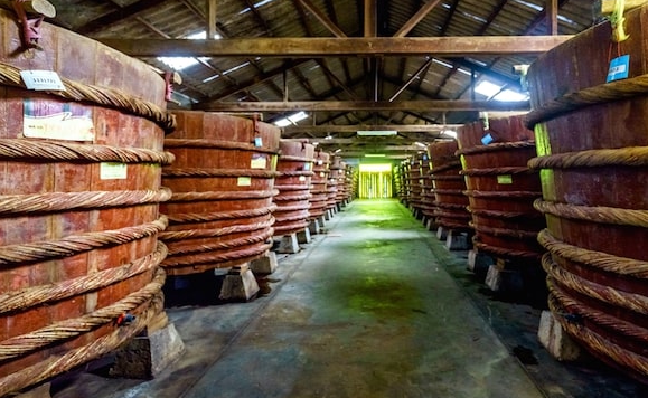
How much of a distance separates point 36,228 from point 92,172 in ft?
1.11

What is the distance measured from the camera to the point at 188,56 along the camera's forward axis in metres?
5.01

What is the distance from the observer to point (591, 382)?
80.1 inches

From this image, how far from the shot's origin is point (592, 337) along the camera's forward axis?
1862mm

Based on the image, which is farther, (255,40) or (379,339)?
(255,40)

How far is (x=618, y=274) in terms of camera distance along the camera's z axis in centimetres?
169

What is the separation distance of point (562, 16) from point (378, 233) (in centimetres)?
550

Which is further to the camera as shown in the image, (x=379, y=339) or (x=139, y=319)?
(x=379, y=339)

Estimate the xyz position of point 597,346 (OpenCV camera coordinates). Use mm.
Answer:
(1380, 746, 1816)

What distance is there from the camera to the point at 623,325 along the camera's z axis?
1650mm

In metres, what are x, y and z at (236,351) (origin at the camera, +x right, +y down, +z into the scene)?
(-0.62, 1.08, 2.49)

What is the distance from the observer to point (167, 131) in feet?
7.99

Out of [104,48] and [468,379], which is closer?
[104,48]

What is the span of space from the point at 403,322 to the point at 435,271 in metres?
1.98

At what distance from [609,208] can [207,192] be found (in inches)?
112

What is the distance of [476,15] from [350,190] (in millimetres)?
14981

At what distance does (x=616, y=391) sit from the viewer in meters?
1.94

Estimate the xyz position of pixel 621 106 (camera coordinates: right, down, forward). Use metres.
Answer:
(1.33, -0.41, 1.61)

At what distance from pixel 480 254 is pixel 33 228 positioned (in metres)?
4.70

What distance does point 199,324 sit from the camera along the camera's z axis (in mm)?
2990

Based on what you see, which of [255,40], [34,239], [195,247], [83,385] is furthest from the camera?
[255,40]

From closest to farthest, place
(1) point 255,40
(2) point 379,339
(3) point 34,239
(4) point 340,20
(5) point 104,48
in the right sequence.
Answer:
(3) point 34,239, (5) point 104,48, (2) point 379,339, (1) point 255,40, (4) point 340,20

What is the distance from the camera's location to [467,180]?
14.4ft
